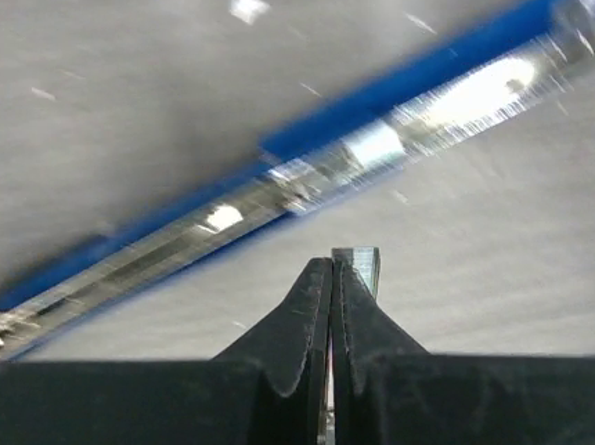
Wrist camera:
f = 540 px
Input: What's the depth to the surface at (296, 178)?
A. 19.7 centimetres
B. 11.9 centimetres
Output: A
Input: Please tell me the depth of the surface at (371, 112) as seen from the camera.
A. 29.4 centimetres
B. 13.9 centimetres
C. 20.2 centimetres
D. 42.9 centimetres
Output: C
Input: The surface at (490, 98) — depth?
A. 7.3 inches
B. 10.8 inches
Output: A
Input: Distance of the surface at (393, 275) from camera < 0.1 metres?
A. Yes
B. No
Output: B
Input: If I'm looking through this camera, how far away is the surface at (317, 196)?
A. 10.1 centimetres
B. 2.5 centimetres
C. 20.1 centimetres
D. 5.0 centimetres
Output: C
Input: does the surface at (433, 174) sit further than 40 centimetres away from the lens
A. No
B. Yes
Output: A
